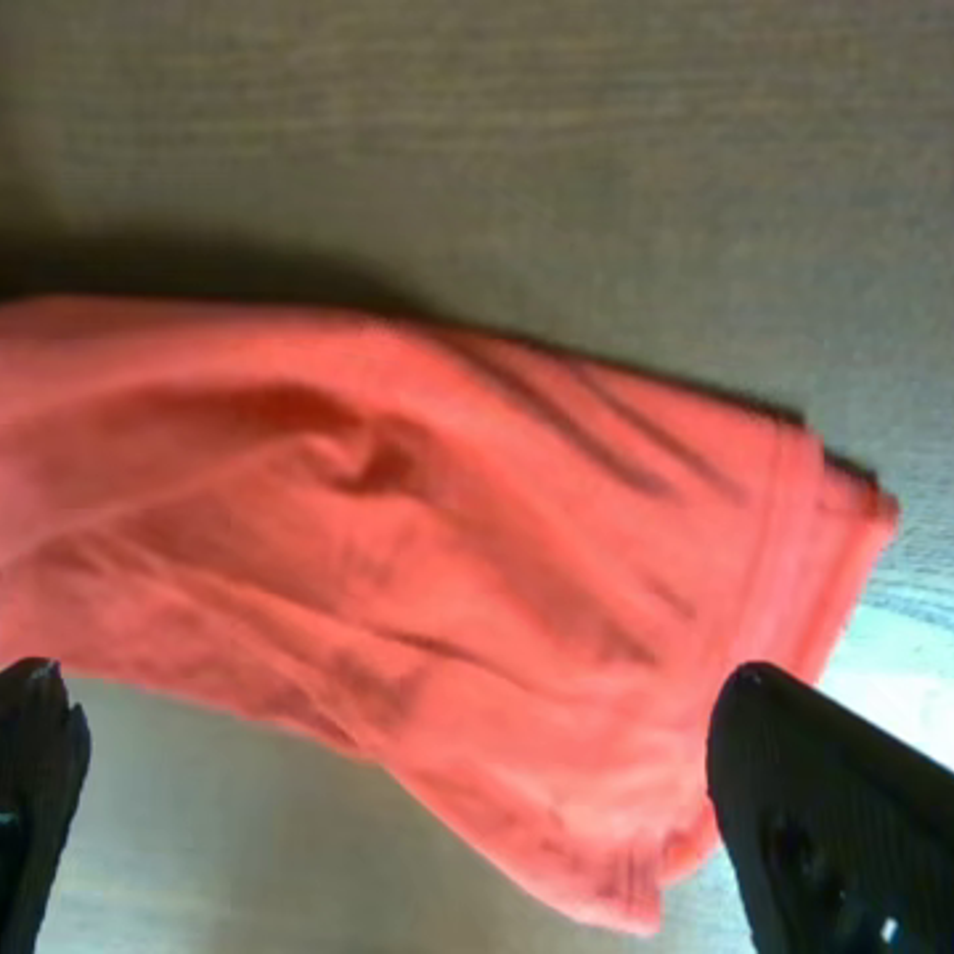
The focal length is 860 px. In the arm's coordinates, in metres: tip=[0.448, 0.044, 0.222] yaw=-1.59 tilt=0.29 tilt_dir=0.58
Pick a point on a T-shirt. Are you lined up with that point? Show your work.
T-shirt: pixel (427, 541)
Spot straight below the gripper: (498, 458)
Offset right in the image ≈ -0.025 m
Offset up in the image ≈ -0.031 m
Image right, in the arm's axes = (cos(yaw), sin(yaw)) = (cos(-1.59), sin(-1.59)) = (-0.019, -1.000)
Image up, in the arm's axes = (-sin(yaw), cos(yaw)) = (1.000, -0.019)
Move = offset right * image right + offset up * image up = -0.025 * (-0.019, -1.000) + (-0.031) * (1.000, -0.019) = (-0.031, 0.026) m
Target = tip + move = (0.448, 0.044) + (-0.031, 0.026) = (0.417, 0.070) m
Length of the move = sqrt((-0.031)^2 + 0.026^2) = 0.040 m
Lined up (within 0.02 m)? 0.040 >= 0.02, so no
